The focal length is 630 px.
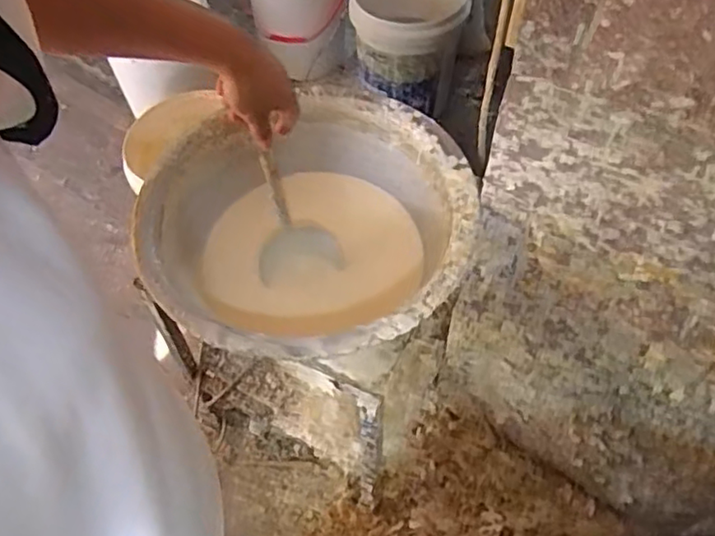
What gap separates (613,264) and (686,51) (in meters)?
0.27

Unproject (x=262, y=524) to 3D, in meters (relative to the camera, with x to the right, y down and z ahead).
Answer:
(-0.183, 0.495, 1.211)

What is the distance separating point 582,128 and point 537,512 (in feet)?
2.50

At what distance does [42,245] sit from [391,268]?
631 millimetres

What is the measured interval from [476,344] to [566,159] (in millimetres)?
430

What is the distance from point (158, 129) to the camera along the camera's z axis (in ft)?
4.52

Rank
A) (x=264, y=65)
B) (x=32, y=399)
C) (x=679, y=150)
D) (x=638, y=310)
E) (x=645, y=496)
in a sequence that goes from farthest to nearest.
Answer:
(x=645, y=496) > (x=638, y=310) > (x=679, y=150) > (x=264, y=65) > (x=32, y=399)

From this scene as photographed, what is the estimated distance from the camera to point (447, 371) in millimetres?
1144

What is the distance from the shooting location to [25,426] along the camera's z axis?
228 millimetres

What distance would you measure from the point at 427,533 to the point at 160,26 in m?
0.97

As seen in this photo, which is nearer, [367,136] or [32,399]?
[32,399]

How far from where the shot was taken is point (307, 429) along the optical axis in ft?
3.50

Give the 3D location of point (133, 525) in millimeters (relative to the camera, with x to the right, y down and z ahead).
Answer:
(-113, 131, 314)

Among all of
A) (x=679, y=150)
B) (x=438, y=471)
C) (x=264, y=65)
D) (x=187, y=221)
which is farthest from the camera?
(x=438, y=471)

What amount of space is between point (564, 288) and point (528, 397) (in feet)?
1.01

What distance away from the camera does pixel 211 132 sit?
87.0 cm

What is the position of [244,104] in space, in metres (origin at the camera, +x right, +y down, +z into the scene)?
(-0.095, -0.137, 0.526)

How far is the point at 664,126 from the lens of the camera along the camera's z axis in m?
0.56

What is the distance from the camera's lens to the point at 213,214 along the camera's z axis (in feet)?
2.82

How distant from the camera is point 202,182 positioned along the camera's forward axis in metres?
0.87

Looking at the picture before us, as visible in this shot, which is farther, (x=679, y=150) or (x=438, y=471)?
(x=438, y=471)

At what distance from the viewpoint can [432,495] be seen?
1151 mm

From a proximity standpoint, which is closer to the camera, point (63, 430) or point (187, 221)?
point (63, 430)
